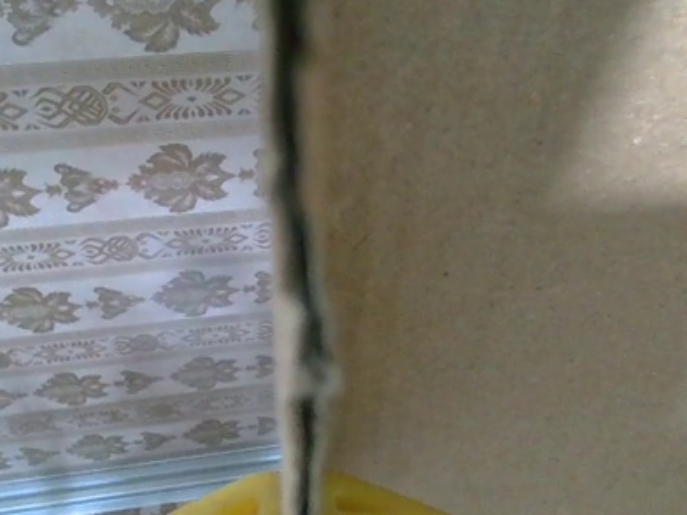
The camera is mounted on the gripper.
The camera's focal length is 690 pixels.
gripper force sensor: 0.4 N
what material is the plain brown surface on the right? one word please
cardboard

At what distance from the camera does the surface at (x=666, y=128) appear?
It's about 110mm away.

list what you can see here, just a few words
brown cardboard, patterned wallpaper, pale trim, yellow gripper part

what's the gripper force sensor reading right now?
the gripper force sensor reads 0.4 N.

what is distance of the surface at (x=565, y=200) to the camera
About 113mm from the camera.

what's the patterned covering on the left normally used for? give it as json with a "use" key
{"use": "decorating walls"}

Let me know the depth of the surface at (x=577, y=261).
122mm.

